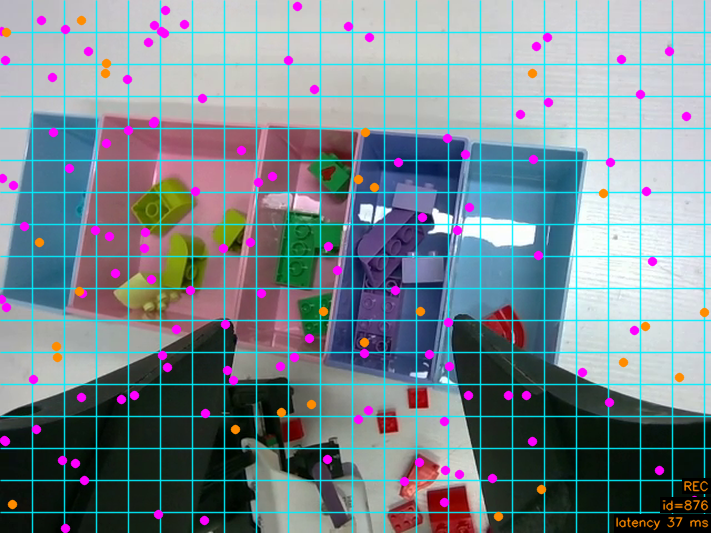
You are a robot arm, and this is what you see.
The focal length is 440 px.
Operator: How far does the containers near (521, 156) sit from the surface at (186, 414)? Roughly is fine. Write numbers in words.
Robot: two hundred seventy-two millimetres
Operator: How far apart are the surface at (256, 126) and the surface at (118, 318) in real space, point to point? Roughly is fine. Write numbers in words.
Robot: one hundred eighty-five millimetres
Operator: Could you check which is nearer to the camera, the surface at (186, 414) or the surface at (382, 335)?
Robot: the surface at (186, 414)
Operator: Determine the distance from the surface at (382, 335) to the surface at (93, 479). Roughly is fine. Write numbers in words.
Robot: two hundred eighty-six millimetres
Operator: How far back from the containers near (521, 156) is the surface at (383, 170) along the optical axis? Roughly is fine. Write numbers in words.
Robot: seventy-one millimetres
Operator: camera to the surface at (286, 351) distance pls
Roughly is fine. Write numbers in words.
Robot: three hundred eleven millimetres
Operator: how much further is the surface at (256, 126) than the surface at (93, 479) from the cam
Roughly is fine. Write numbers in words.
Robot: two hundred fifty-six millimetres
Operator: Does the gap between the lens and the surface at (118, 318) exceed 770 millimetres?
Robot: no
